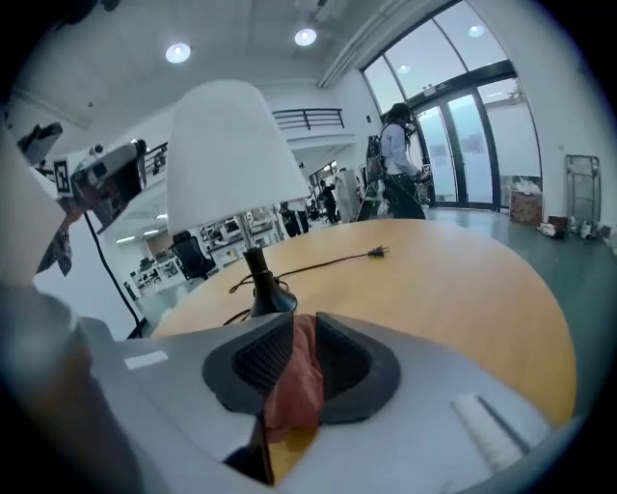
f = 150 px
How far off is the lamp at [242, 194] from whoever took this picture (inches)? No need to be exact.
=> about 6 inches
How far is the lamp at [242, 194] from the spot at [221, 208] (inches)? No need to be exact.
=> about 1 inch
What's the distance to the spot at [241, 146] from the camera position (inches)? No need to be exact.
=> about 6 inches
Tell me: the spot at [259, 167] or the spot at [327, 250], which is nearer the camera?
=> the spot at [259, 167]
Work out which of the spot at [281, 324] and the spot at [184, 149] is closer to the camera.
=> the spot at [281, 324]
